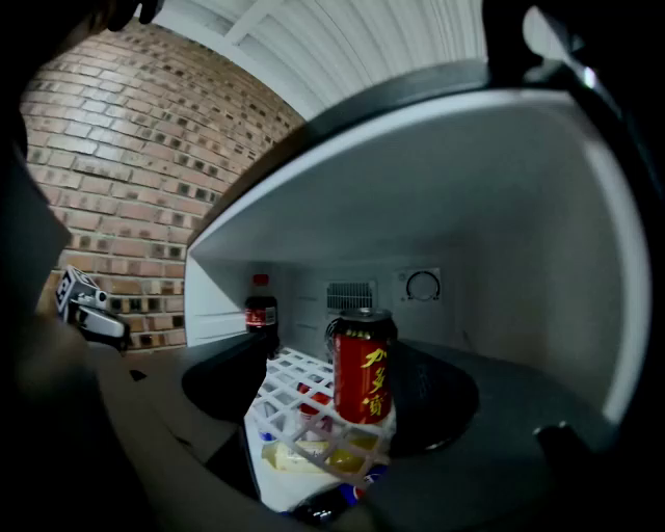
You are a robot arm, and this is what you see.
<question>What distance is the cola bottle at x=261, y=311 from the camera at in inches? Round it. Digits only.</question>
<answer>10</answer>
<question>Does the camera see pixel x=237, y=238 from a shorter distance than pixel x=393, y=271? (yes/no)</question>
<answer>Yes.</answer>
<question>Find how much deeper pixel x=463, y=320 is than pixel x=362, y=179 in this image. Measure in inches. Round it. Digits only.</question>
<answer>4</answer>
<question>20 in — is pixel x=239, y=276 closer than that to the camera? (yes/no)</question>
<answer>Yes.</answer>
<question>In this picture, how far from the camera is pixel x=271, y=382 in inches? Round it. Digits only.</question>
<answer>7</answer>
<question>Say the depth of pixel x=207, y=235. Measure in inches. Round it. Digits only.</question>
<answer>5</answer>
